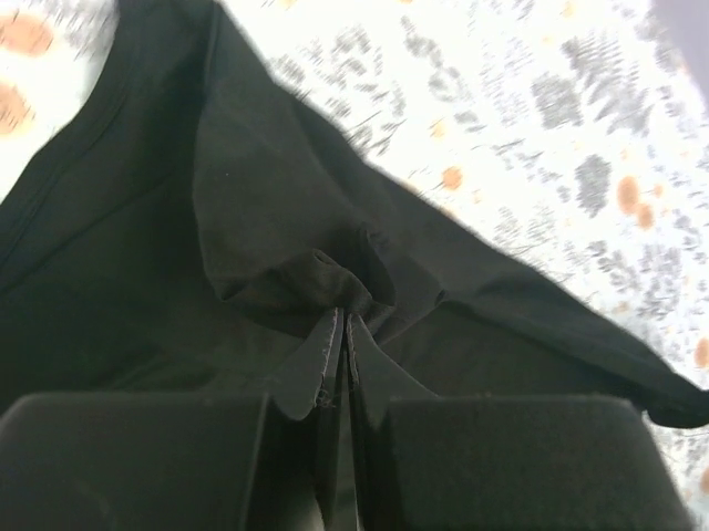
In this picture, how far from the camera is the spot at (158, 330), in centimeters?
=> 24.3 centimeters
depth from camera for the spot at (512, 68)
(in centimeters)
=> 35.9 centimeters
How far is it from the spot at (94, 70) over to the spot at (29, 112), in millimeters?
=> 38 millimeters
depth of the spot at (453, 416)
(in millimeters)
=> 33 millimeters
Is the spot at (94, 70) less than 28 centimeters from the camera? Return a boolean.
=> True
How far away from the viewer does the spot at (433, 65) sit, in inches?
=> 12.6 inches
